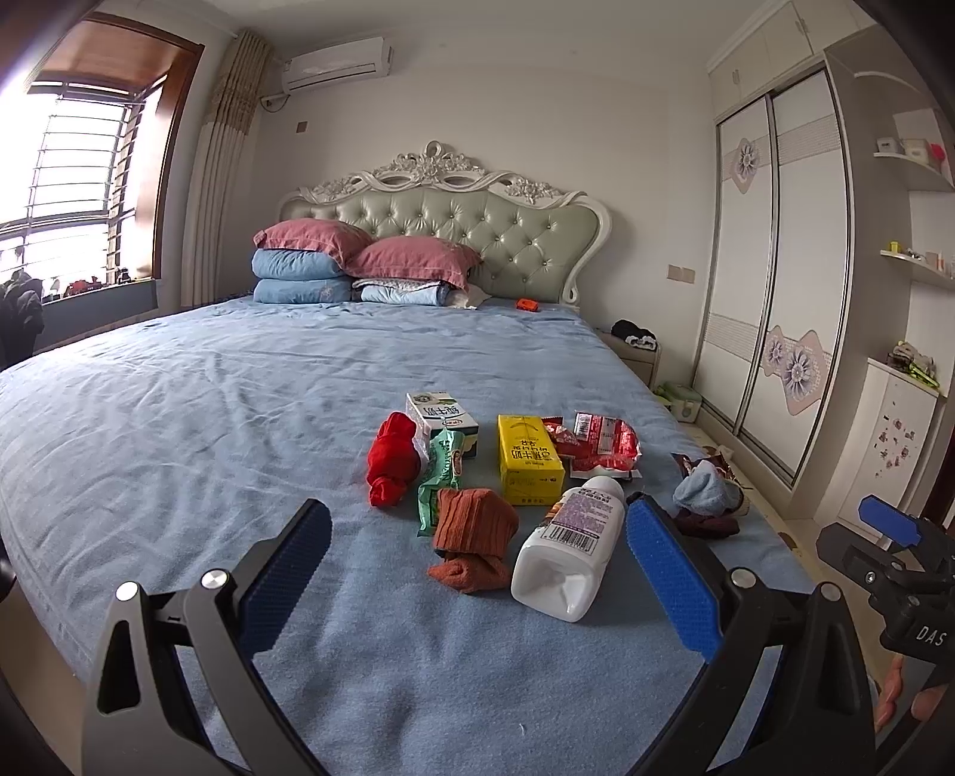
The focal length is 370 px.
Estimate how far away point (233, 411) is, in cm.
42.1
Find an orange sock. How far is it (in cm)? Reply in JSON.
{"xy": [475, 538], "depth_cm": 20.7}
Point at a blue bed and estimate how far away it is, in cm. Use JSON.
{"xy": [179, 454], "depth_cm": 30.3}
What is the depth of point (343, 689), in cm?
13.2
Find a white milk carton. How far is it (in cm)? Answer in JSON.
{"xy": [440, 416], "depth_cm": 37.8}
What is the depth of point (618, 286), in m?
2.048
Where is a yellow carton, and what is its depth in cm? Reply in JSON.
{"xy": [527, 458], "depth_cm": 31.2}
